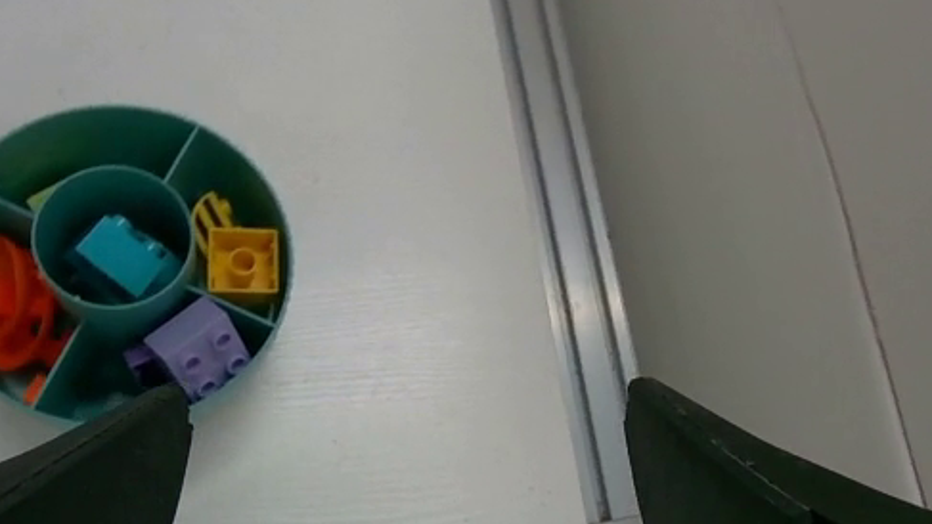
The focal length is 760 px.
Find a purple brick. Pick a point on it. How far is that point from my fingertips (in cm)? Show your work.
Where the fingertips would meet: pixel (405, 397), depth ≈ 14.9 cm
Purple brick: pixel (201, 350), depth ≈ 31.3 cm
Forward = object depth − fingertip depth = 31.3 − 14.9 = 16.4 cm
Right of the fingertips ≈ -9.0 cm
Down from the fingertips ≈ 0.2 cm
Total distance = √(forward² + right² + down²) = √(16.4² + (-9.0)² + 0.2²) = 18.7 cm
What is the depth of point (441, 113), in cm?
50.3
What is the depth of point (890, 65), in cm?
34.5
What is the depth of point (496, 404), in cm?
45.5
